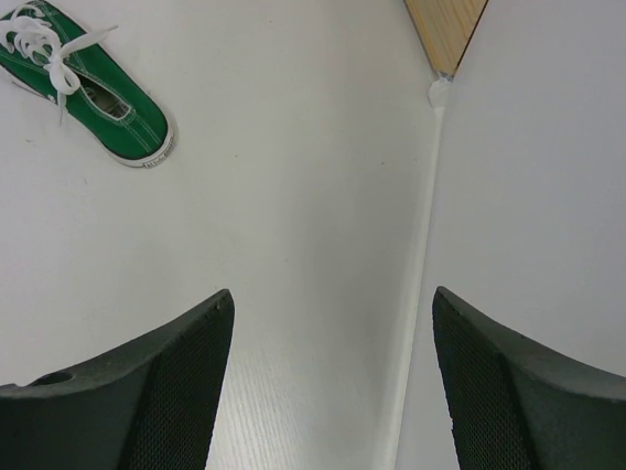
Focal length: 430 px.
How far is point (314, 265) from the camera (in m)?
0.415
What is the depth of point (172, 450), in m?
0.094
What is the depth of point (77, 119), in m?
0.404
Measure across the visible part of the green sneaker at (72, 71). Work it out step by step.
Physical size: about 8.5 cm
Edge pixels: (51, 100), (104, 30)
Size in pixels = sqrt((104 - 51)^2 + (100 - 30)^2) = 88 px
